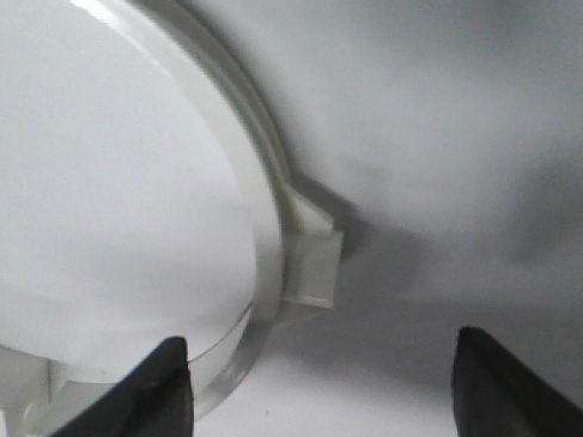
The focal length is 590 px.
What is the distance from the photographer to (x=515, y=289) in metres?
0.138

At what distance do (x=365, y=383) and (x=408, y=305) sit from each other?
2.6cm

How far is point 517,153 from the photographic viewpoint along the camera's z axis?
0.126 m

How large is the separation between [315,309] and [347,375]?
3.3 centimetres

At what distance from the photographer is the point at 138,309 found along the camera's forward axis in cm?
16.0

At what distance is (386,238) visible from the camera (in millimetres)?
139

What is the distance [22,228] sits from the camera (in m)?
0.154

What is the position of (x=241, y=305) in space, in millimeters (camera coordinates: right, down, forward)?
(-13, 23, 156)

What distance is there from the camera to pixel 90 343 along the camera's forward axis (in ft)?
0.530

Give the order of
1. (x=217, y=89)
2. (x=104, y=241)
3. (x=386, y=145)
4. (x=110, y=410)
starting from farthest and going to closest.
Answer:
(x=104, y=241), (x=386, y=145), (x=217, y=89), (x=110, y=410)

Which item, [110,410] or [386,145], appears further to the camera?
[386,145]

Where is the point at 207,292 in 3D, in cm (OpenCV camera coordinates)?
(-2.2, 1.9, 15.5)

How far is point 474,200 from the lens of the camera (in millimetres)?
131

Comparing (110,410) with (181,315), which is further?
(181,315)

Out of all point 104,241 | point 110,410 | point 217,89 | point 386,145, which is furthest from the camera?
point 104,241

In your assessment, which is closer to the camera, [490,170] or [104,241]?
[490,170]

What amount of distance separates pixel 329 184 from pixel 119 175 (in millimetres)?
51

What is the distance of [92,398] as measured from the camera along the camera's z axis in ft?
0.530

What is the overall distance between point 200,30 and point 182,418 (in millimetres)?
75

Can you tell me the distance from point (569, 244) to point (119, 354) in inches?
4.66

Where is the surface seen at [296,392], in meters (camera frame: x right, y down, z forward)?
(0.001, 0.048, 0.163)

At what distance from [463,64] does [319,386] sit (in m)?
0.092

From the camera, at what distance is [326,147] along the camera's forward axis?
13.4 cm
